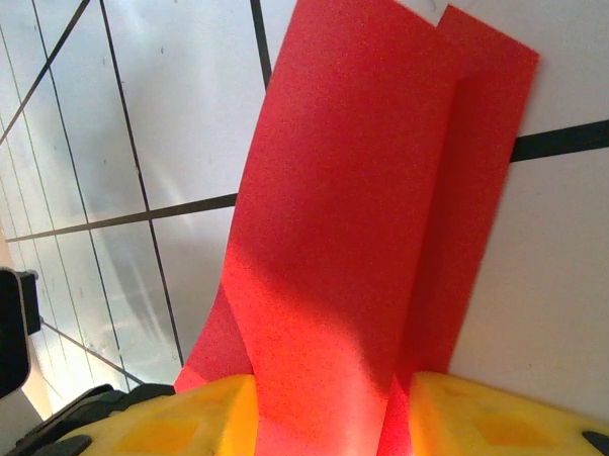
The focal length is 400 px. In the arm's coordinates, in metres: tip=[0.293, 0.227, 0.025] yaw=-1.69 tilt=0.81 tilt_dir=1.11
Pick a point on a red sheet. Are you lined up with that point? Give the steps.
Red sheet: at (351, 154)
Spot straight below the gripper: (341, 388)
Error right in the picture ≈ 0.002 m
Error up in the picture ≈ 0.055 m
Picture right, in the arm's axes = (cos(yaw), sin(yaw)) = (cos(-1.69), sin(-1.69)) = (-0.119, -0.993)
Picture up, in the arm's axes = (-sin(yaw), cos(yaw)) = (0.993, -0.119)
Move = error right * picture right + error up * picture up = 0.002 * (-0.119, -0.993) + 0.055 * (0.993, -0.119) = (0.054, -0.009) m
New position = tip + move = (0.293, 0.227) + (0.054, -0.009) = (0.347, 0.218) m
Distance to move = sqrt(0.054^2 + (-0.009)^2) = 0.055 m
Lined up (within 0.02 m)? 0.055 >= 0.02, so no
